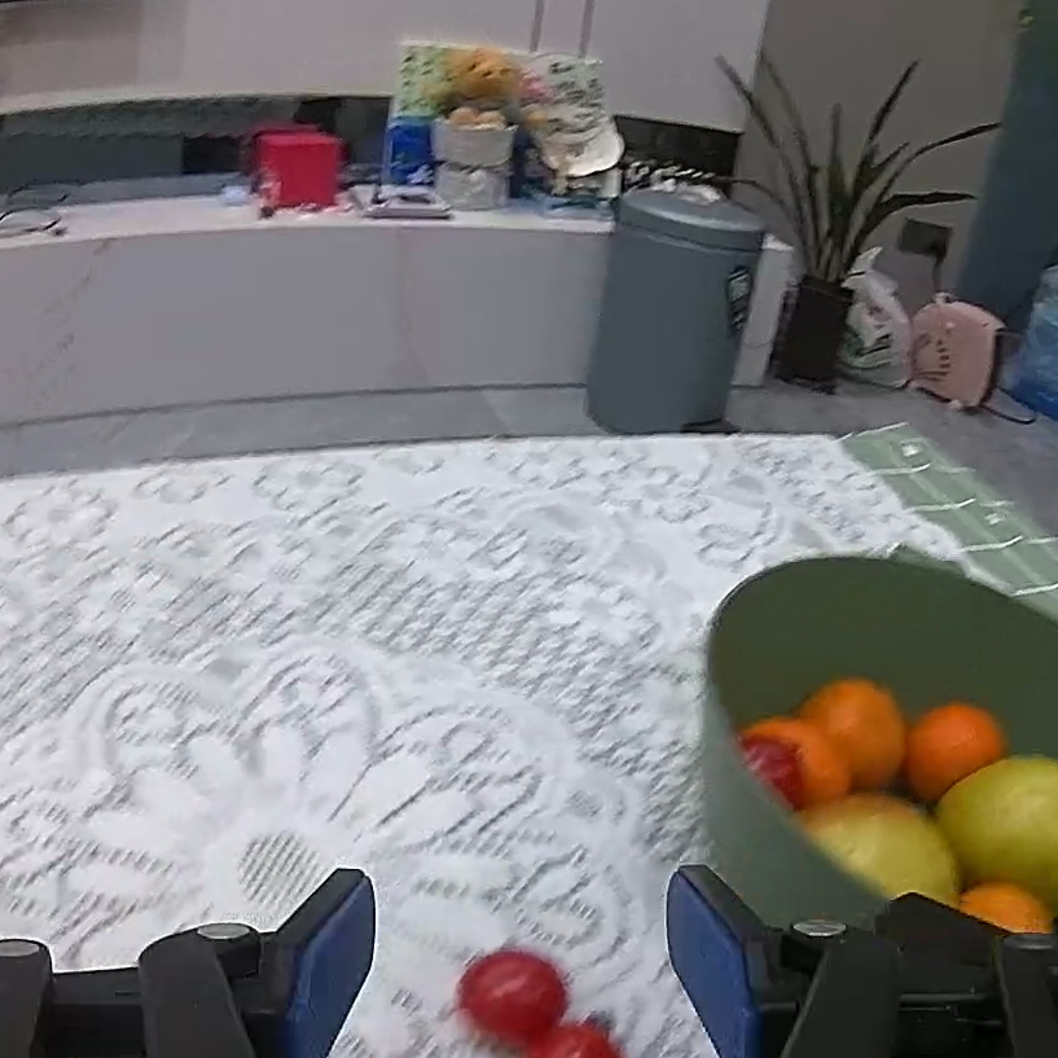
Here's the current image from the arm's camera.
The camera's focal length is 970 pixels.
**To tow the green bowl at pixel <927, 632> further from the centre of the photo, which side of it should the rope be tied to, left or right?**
Right.

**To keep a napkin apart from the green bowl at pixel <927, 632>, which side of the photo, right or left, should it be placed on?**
Left.

